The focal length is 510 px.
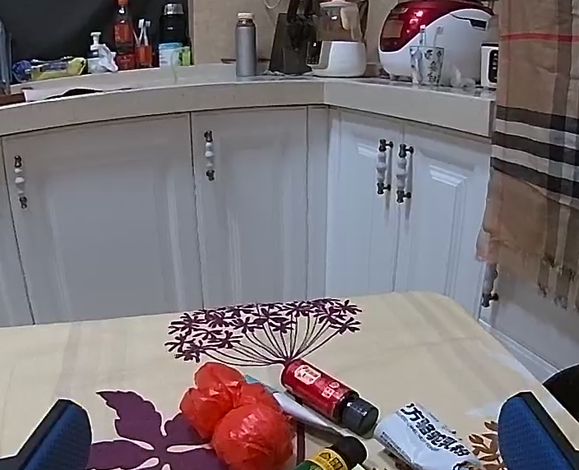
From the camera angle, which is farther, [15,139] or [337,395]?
[15,139]

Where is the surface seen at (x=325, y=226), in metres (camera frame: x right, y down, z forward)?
(0.096, -0.023, 1.351)

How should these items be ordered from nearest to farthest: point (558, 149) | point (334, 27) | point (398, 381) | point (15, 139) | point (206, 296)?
point (398, 381) → point (558, 149) → point (15, 139) → point (206, 296) → point (334, 27)

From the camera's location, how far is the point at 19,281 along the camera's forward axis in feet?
3.486

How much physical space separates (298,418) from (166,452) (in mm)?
85

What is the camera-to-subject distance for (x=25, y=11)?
137.3cm

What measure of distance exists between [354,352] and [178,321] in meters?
0.158

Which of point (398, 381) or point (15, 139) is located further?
point (15, 139)

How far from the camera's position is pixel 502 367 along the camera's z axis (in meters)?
0.356

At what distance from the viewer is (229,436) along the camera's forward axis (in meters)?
0.251

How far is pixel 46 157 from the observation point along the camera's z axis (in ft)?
3.321

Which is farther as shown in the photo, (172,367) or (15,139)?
(15,139)

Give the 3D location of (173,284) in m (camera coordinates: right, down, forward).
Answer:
(-0.290, 0.123, 1.240)

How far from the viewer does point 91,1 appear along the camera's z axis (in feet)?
4.778

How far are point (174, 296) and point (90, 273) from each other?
0.225 metres

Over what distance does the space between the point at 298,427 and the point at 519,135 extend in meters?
0.539

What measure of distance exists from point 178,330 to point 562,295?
497mm

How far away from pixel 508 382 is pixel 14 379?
1.249 ft

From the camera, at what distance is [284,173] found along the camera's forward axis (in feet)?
4.136

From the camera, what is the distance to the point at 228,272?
1.292m

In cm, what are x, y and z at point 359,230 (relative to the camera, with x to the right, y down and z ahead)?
(16.8, -1.1, 120.3)

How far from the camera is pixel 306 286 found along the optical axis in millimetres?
1404

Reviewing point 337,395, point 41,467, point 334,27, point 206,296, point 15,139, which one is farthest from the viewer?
point 334,27
